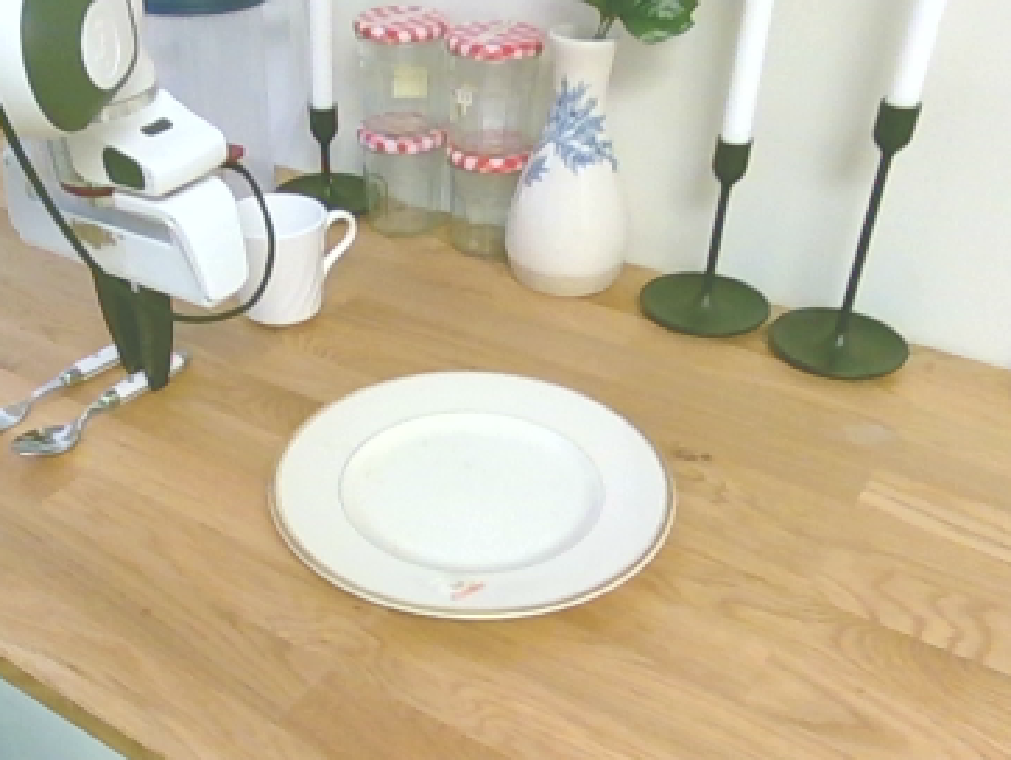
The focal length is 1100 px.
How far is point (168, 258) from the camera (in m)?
0.699
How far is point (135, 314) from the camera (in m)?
0.769
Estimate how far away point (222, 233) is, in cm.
68.6
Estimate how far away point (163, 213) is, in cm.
66.5
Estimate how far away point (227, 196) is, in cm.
68.6
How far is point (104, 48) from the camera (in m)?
0.578
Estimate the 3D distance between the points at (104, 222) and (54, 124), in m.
0.150
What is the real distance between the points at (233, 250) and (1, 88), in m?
0.181
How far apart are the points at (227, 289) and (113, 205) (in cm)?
9.2
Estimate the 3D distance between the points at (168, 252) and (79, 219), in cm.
8.4
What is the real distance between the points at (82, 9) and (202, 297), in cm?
19.2
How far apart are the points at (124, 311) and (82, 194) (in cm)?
10.2
